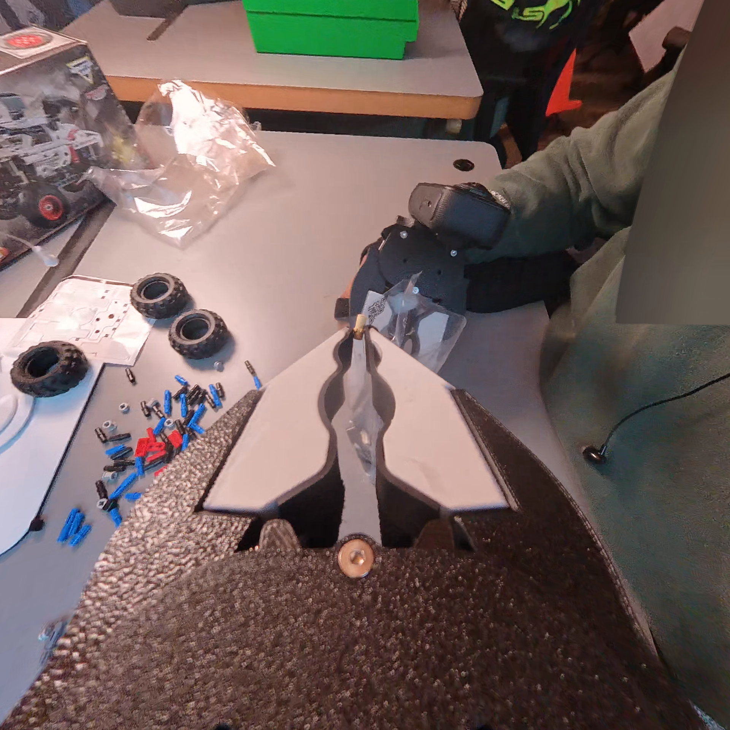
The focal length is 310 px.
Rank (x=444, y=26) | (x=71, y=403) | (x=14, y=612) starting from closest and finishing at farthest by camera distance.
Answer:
(x=14, y=612) < (x=71, y=403) < (x=444, y=26)

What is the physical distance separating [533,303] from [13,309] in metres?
0.61

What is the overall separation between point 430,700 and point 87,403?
1.250 ft

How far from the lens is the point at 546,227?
0.35 meters

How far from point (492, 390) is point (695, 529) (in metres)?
0.17

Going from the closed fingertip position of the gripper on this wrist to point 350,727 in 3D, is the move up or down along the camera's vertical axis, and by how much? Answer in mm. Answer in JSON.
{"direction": "down", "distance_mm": 58}

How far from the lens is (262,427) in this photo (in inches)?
3.28

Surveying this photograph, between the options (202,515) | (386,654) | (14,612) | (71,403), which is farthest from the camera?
(71,403)

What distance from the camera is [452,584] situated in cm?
4.9

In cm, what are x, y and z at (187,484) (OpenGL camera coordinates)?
(-3.9, -2.7, -6.8)

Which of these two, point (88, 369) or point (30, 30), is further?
point (30, 30)

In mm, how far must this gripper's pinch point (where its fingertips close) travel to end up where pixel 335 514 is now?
177

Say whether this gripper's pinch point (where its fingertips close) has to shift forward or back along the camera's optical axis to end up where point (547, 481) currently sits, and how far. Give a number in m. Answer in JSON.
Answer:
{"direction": "back", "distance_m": 0.083}

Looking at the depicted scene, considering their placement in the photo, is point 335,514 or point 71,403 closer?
point 335,514

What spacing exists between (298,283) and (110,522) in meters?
0.29

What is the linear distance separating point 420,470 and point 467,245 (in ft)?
0.49

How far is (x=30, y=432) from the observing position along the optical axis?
0.28 metres

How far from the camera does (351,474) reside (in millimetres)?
276

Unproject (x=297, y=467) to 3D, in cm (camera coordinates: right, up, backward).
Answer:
(-1.6, -2.4, -7.2)

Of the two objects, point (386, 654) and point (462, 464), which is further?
point (462, 464)

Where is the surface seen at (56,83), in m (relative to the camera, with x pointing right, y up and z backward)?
(-0.351, 0.319, -0.347)

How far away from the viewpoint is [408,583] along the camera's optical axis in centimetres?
4.9

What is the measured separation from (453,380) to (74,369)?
37.2 cm

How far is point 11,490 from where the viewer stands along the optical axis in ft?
0.84

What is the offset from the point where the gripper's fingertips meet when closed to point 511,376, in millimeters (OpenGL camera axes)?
(157, -27, -176)

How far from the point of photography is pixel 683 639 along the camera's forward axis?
0.21 metres

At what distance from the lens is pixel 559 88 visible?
1802 millimetres
